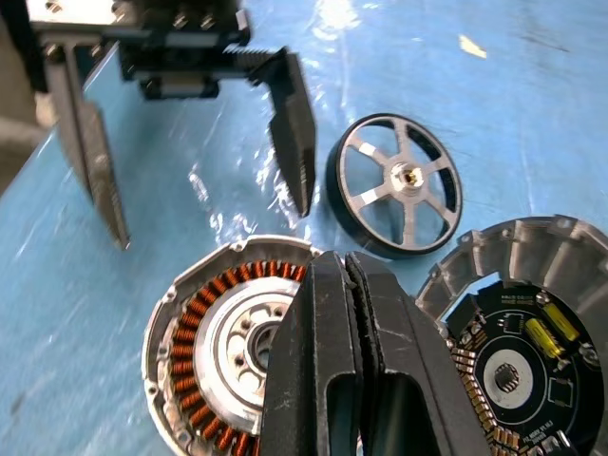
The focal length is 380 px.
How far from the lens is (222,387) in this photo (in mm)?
144

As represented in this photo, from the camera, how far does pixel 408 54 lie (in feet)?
1.112

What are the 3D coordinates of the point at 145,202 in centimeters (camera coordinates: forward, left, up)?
(21.2, 8.7, 1.5)

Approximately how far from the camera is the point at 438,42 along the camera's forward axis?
36.1cm

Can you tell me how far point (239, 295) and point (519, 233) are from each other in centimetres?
10.6

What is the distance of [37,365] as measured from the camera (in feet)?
0.537

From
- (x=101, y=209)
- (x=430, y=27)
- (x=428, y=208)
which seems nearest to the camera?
(x=101, y=209)

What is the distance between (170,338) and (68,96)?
9.7 cm

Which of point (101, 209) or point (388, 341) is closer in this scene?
point (388, 341)

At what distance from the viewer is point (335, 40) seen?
1.058ft

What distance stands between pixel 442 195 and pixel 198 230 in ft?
0.503

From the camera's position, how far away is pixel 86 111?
5.09 inches

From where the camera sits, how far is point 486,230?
129 millimetres

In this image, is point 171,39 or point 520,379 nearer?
point 520,379

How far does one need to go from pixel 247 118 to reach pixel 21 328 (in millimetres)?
174

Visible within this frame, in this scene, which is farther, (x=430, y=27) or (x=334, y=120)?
(x=430, y=27)

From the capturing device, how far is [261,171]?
0.782 feet

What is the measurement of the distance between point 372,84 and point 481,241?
0.216 metres

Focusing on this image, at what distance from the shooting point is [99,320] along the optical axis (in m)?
0.178

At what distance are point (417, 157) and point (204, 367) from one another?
7.20 inches

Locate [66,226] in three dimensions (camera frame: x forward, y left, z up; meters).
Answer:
(0.195, 0.122, 0.002)

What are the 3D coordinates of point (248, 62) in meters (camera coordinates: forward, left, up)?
(0.169, 0.024, 0.075)

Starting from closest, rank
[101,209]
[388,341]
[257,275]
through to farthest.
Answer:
[388,341] → [101,209] → [257,275]
